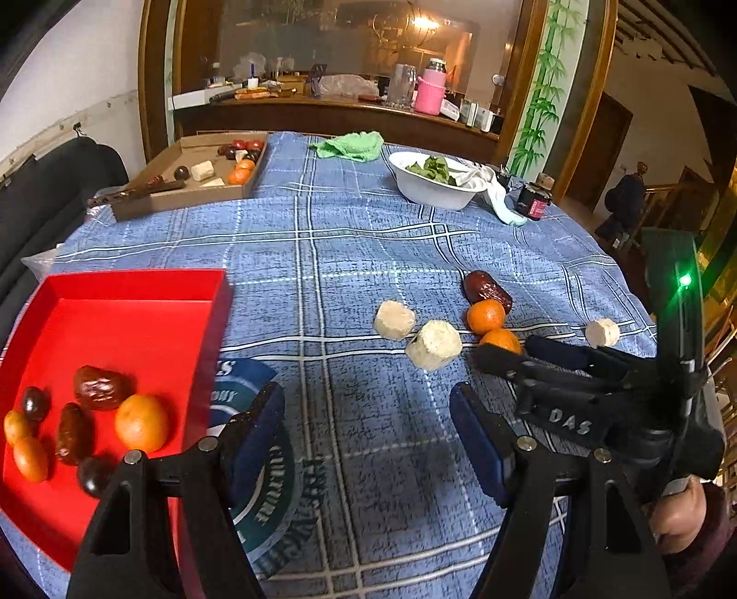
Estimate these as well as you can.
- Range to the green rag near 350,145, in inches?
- 19.1 inches
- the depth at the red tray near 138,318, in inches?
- 7.1 inches
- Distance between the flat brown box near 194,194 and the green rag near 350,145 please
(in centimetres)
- 33.1 centimetres
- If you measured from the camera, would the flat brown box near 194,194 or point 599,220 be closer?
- the flat brown box near 194,194
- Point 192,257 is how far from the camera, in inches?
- 9.2 inches
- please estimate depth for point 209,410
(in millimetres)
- 148 millimetres
